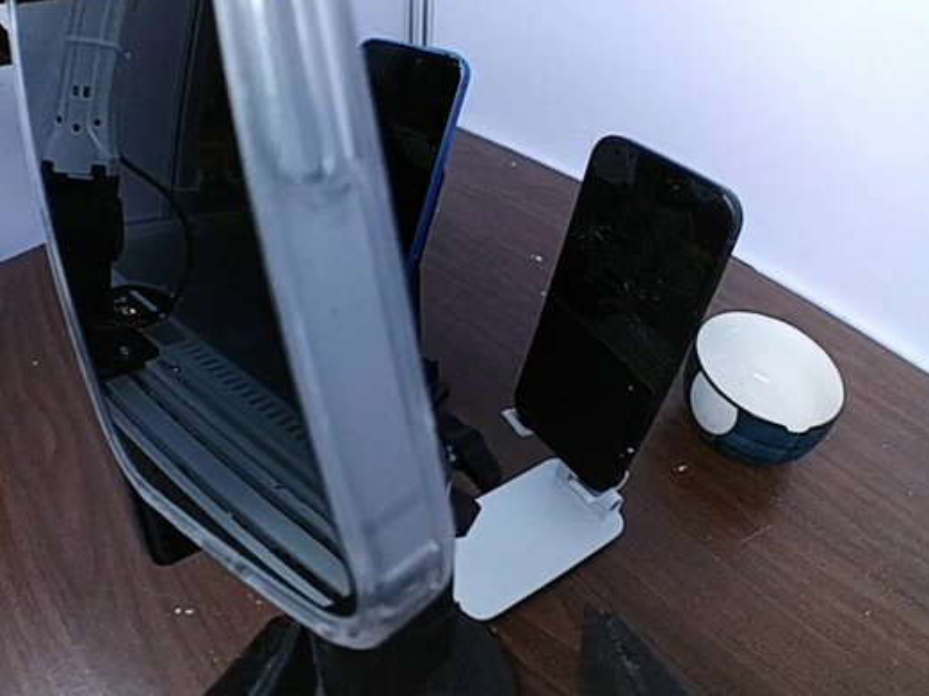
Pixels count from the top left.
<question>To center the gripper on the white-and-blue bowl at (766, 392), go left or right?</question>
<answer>right</answer>
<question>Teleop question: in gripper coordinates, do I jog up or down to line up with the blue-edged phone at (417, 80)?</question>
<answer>up</answer>
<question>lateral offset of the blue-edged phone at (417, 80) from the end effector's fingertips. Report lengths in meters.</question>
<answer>left by 0.012m</answer>
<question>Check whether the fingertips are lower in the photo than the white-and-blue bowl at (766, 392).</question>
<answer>yes</answer>
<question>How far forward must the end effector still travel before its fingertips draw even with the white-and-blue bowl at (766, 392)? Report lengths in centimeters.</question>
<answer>about 27.8cm</answer>
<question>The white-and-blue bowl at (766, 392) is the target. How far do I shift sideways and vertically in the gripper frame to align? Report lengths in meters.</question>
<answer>right by 0.238m, down by 0.118m</answer>
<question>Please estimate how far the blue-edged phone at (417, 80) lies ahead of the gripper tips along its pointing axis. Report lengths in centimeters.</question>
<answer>about 24.9cm</answer>
